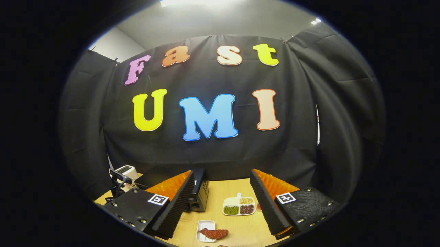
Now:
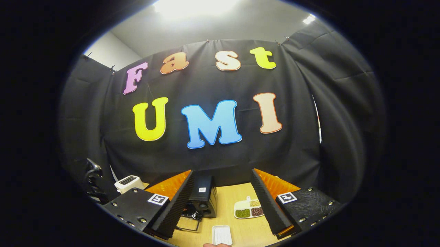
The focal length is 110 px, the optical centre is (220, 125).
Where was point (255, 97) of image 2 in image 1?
[254, 93]
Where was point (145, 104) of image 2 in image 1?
[145, 95]
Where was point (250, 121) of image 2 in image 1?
[247, 117]
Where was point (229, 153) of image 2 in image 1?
[224, 147]
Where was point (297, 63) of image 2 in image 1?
[301, 61]
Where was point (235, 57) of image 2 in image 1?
[238, 52]
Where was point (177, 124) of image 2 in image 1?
[174, 115]
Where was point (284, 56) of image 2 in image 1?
[288, 54]
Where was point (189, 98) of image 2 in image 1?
[188, 91]
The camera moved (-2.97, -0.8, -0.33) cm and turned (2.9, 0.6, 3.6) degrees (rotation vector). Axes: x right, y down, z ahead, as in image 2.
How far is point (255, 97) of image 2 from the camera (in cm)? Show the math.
Match in image 1: (254, 93)
Lens distortion: too large to triangulate
Estimated depth: about 66.5 cm
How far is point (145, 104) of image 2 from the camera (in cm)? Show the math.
Match in image 1: (145, 95)
Lens distortion: too large to triangulate
Estimated depth: about 63.4 cm
